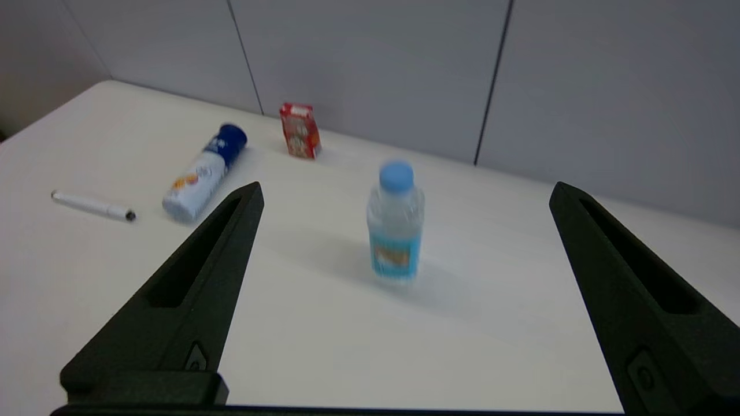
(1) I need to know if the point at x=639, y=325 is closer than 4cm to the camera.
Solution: no
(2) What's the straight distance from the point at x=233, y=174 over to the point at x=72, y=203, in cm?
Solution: about 24.0cm
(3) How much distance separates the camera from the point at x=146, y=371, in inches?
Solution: about 2.5in
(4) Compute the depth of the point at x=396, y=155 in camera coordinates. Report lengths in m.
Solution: about 0.608m
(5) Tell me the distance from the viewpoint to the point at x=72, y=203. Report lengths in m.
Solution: about 0.562m
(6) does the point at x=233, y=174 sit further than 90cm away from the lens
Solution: no
